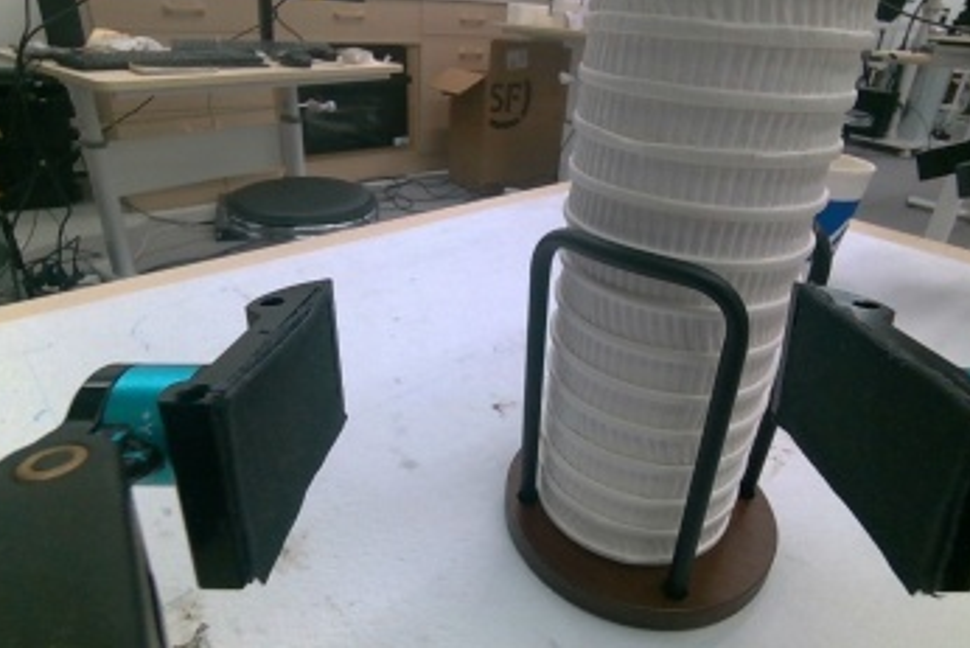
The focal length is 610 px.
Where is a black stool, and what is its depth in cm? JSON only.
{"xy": [278, 208], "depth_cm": 120.4}
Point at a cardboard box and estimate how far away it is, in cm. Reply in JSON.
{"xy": [506, 99], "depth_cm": 263.1}
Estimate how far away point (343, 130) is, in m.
2.655
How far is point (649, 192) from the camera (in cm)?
16.0
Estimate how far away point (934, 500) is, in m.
0.068
